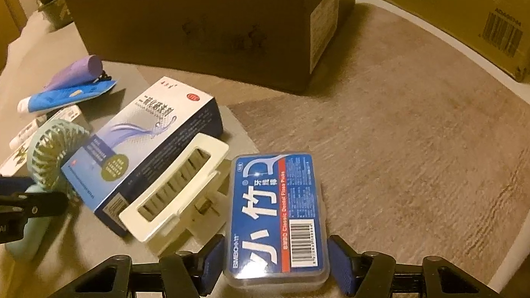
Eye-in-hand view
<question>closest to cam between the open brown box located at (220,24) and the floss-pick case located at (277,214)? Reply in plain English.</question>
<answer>the floss-pick case</answer>
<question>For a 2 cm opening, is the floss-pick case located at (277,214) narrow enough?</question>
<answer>no</answer>
